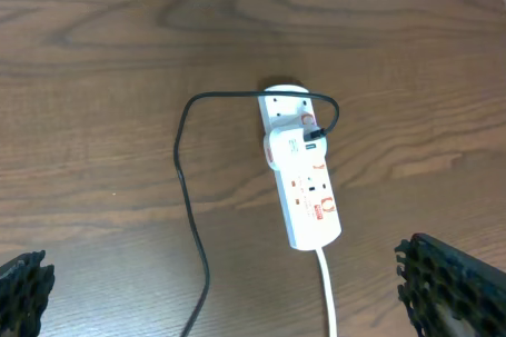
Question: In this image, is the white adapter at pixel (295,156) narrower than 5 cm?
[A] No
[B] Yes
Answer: A

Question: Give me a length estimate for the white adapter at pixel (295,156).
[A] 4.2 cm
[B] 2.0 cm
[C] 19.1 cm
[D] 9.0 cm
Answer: C

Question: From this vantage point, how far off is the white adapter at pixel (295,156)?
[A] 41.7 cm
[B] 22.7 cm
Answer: A

